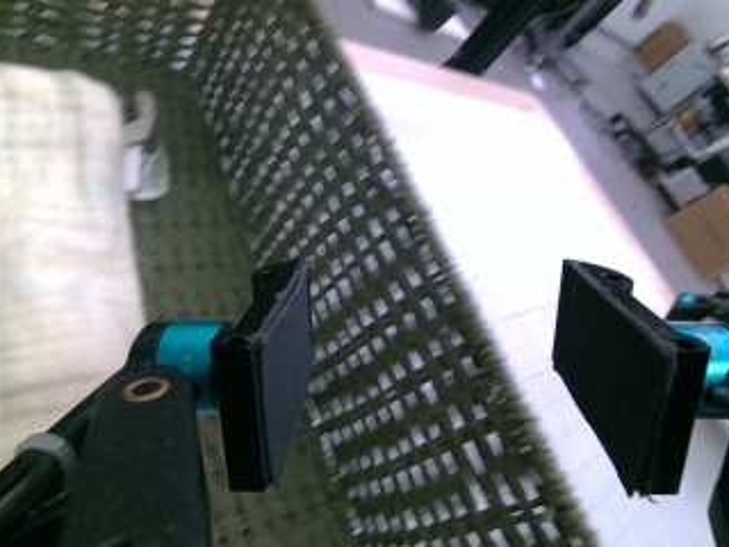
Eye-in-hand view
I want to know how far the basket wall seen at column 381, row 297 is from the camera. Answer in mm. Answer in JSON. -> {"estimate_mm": 198}
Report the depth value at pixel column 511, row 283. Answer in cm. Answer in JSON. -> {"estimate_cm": 41.8}
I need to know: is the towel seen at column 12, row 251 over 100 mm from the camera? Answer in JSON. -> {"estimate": true}
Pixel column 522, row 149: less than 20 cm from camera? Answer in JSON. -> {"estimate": false}
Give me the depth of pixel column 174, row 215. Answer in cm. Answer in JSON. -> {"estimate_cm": 25.9}
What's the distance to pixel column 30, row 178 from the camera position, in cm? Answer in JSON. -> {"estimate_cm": 21.4}
